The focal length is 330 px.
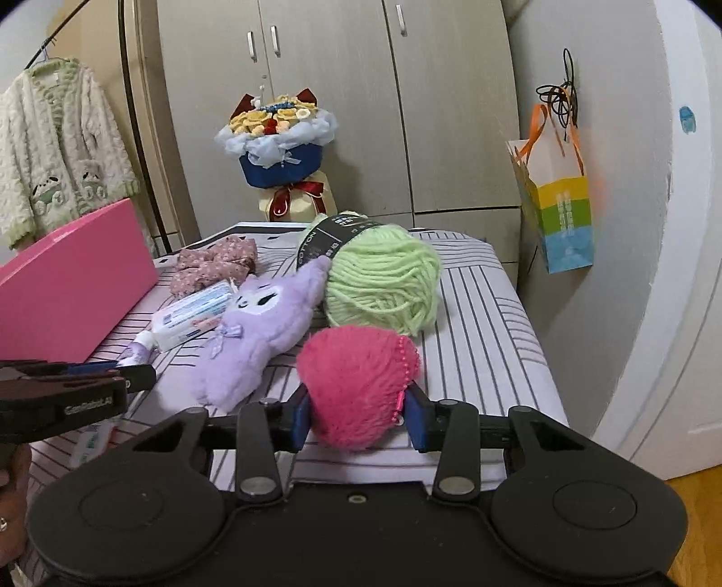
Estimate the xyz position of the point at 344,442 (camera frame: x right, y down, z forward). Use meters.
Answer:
(-0.005, 0.052, 0.128)

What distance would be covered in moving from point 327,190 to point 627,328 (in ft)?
2.41

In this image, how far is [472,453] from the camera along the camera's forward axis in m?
0.07

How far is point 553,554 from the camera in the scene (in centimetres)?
3.4

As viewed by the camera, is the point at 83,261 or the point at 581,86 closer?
the point at 83,261

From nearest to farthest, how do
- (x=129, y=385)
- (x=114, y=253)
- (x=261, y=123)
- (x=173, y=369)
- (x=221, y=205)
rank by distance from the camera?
(x=129, y=385)
(x=173, y=369)
(x=114, y=253)
(x=261, y=123)
(x=221, y=205)

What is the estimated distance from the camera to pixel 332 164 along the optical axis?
921 mm

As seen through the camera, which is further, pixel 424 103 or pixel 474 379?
pixel 424 103

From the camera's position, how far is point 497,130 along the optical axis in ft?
2.70

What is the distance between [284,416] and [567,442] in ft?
0.28

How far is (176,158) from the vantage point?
1.09 metres

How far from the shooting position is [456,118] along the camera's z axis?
81.8cm

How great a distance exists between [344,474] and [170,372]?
0.16m

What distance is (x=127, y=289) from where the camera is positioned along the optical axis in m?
0.31

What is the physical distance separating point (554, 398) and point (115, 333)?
38.6cm

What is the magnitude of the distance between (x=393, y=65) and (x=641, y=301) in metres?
0.84

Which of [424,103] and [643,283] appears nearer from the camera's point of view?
[643,283]

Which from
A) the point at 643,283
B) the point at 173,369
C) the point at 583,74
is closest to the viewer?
the point at 173,369

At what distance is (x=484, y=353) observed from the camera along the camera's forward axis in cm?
20.7

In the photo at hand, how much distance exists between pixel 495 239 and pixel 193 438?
1090 mm

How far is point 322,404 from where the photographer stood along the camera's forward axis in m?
0.13

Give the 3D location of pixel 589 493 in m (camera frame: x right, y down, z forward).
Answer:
(0.044, 0.034, 0.045)

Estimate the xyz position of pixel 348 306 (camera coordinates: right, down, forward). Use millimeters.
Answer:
(-5, -4, 198)
